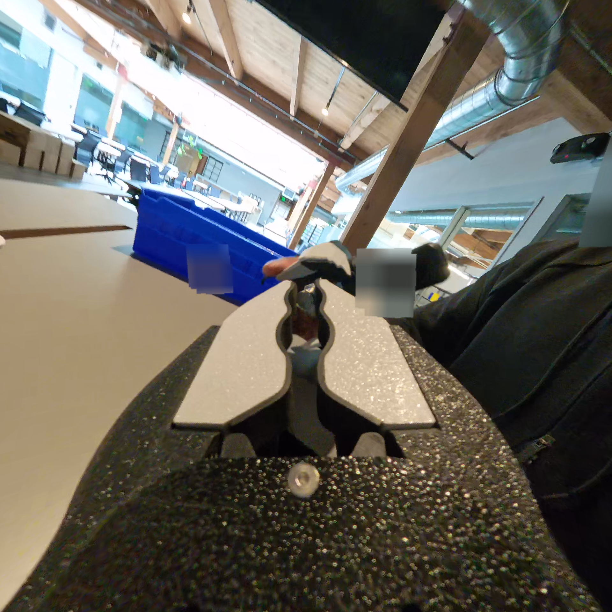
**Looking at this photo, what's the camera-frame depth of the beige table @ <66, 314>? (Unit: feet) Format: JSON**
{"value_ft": 0.7}

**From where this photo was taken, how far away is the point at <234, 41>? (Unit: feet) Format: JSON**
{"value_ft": 13.7}

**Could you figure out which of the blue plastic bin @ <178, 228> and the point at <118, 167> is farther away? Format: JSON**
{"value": "point at <118, 167>"}

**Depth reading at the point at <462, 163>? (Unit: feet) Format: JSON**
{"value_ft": 11.0}

